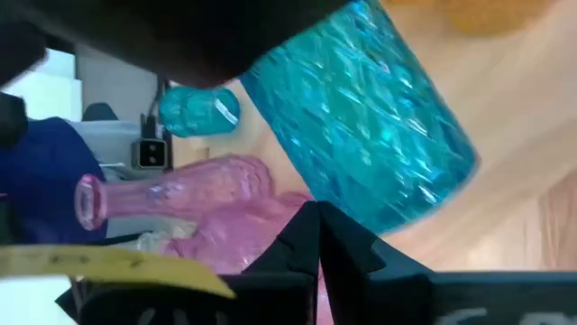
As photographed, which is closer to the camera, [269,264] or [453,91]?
[269,264]

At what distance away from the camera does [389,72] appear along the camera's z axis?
10.8 centimetres

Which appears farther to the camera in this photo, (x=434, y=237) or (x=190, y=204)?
(x=190, y=204)

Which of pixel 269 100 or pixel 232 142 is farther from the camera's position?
pixel 232 142

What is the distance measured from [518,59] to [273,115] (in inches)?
6.05

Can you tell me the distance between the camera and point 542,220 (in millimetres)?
197

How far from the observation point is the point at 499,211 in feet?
0.57

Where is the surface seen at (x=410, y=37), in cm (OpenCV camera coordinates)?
(8.2, -8.8, 20.6)

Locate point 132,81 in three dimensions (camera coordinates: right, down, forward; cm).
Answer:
(-128.9, -63.8, 230.9)

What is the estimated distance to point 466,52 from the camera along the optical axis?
18.6 cm

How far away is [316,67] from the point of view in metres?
0.11

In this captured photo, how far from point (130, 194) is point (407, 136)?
0.18 metres

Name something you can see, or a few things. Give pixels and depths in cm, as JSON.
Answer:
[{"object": "held vase", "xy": [361, 117], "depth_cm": 10.9}]

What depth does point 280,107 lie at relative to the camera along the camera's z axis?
119mm

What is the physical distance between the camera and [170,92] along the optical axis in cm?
35.4

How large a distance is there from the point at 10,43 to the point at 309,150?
9.2 centimetres

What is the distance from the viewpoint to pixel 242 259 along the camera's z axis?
17.0 centimetres

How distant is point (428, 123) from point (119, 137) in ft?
2.99
